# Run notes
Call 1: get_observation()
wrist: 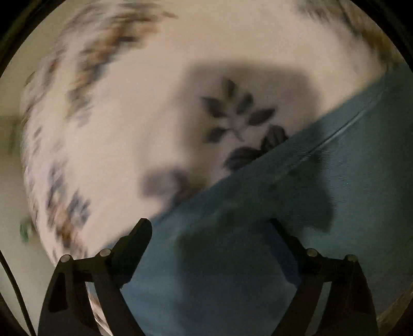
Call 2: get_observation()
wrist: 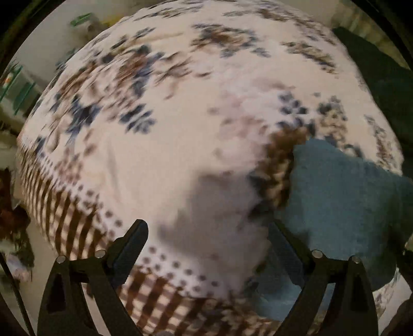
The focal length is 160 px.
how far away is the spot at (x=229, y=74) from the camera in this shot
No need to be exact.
242 millimeters.

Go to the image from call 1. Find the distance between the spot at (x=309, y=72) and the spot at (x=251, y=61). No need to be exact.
69 millimeters.

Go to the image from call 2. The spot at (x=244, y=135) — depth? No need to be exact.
211 millimeters.

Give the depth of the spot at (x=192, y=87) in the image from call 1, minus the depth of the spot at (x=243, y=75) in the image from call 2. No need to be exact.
-96 millimeters.

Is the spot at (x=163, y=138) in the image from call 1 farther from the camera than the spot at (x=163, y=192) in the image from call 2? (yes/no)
No.

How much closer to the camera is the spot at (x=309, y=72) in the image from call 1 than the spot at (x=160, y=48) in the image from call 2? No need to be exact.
139 millimeters.

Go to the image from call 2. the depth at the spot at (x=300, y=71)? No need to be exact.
268 millimeters.

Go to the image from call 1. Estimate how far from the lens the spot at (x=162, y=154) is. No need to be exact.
158 millimeters.

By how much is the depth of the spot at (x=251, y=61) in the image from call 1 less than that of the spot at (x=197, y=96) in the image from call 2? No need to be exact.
91 millimeters.

